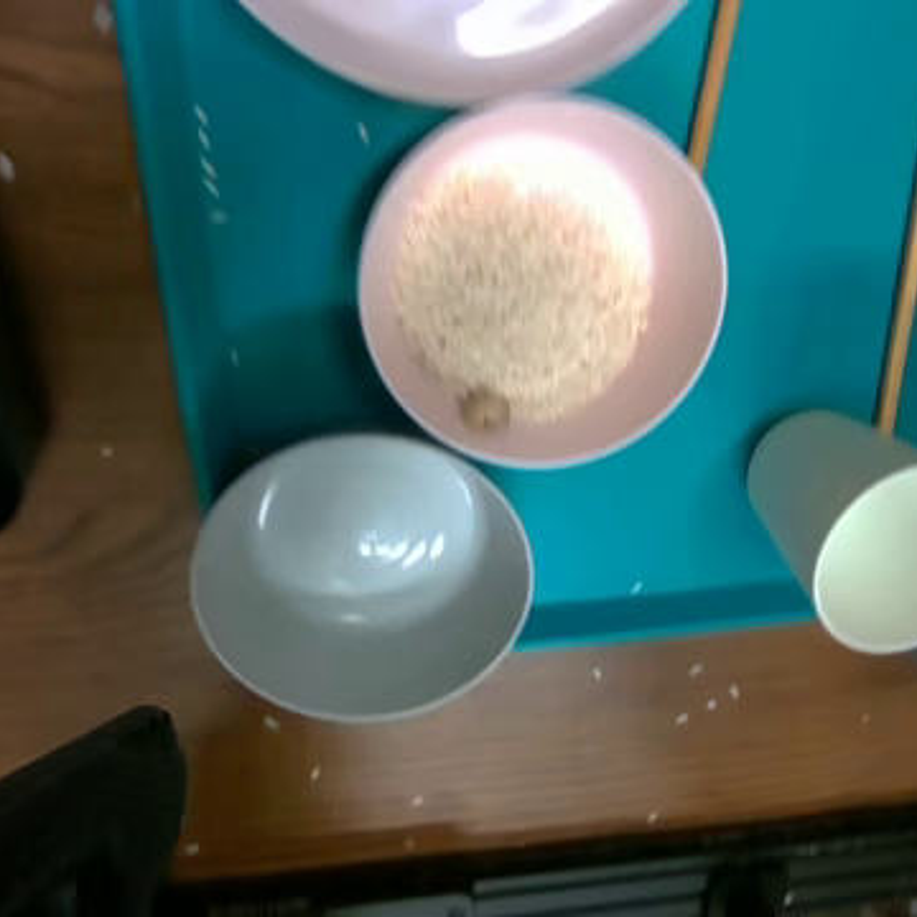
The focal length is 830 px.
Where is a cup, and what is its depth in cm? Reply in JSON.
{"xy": [885, 518], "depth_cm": 29.2}
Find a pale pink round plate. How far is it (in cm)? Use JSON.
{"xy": [569, 138], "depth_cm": 26.9}
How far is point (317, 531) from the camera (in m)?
0.324
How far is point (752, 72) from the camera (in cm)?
29.5
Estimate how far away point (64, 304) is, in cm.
28.4
